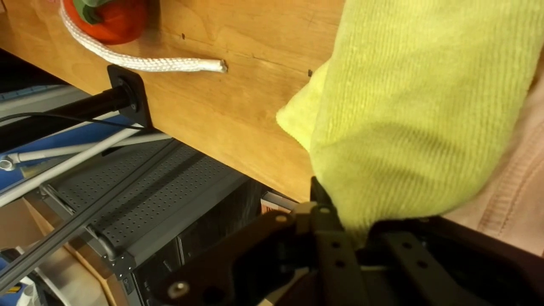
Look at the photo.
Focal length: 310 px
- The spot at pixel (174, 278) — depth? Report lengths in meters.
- 0.090 meters from the camera.
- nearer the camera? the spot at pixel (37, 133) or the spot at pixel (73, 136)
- The spot at pixel (37, 133) is the nearer one.
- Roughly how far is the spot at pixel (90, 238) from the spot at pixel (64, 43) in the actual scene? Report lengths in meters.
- Around 0.690 meters, point to point.
